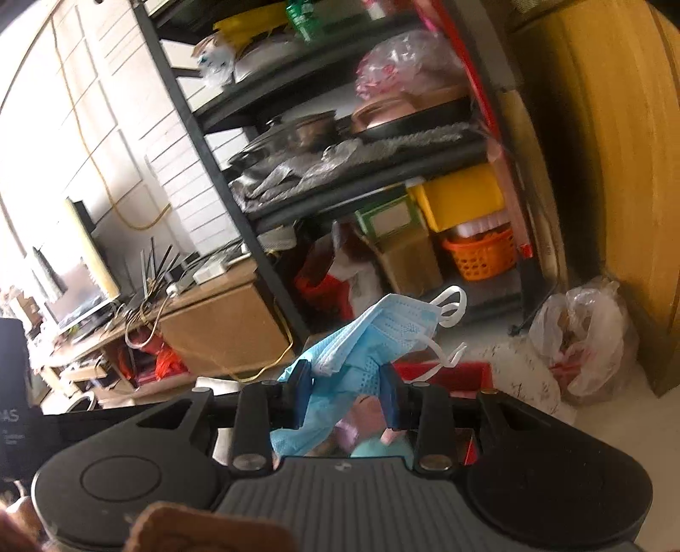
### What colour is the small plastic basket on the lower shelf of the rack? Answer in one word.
Orange

### What depth does the camera see the crumpled blue face mask located at (373, 335) at?
Around 13.2 centimeters

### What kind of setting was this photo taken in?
A cluttered indoor storage or work area

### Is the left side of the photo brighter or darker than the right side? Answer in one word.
Brighter

### Depth reading at the point at (512, 98)?
Around 43.8 centimeters

